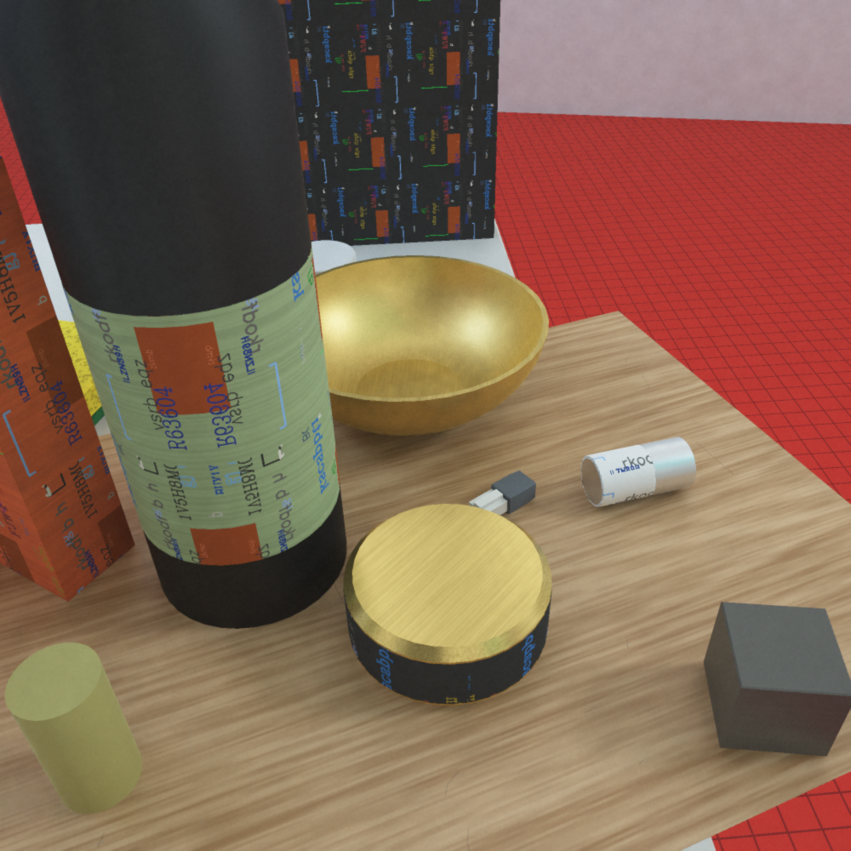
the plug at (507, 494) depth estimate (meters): 0.402
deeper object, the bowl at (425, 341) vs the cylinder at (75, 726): bowl
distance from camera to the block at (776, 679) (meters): 0.285
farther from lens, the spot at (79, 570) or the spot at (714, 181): spot at (714, 181)
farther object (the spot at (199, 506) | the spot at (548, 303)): spot at (548, 303)
